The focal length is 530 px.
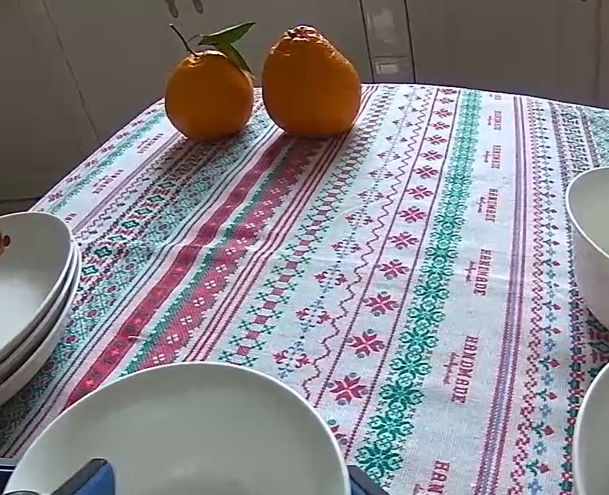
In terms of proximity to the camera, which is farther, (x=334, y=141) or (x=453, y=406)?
(x=334, y=141)

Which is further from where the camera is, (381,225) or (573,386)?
(381,225)

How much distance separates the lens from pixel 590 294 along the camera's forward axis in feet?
0.739

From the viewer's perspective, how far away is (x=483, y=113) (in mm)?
447

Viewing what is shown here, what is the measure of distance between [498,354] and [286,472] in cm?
13.2

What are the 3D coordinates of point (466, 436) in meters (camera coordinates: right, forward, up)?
(0.068, 0.199, -0.073)

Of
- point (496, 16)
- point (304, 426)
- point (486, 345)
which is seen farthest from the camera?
point (496, 16)

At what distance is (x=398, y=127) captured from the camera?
17.24 inches

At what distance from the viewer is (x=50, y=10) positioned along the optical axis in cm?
111.2

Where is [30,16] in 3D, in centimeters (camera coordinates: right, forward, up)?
(-65.3, 113.2, 62.1)

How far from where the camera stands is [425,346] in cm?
24.2

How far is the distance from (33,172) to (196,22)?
2.509 feet

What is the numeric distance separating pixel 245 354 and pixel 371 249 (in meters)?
0.100

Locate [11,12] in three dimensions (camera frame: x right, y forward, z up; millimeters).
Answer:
(-709, 1129, 648)

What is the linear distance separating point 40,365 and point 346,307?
16.0cm

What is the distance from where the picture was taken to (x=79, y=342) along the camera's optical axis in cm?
27.8

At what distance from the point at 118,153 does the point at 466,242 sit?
1.091 feet

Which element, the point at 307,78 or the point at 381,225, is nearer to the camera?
the point at 381,225

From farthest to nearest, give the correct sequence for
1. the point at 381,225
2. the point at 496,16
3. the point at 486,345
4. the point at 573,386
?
the point at 496,16
the point at 381,225
the point at 486,345
the point at 573,386

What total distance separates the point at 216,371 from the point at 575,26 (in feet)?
3.268

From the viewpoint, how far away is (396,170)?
0.379 m

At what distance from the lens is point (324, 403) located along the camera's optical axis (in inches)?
8.77

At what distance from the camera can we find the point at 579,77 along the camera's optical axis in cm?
90.6
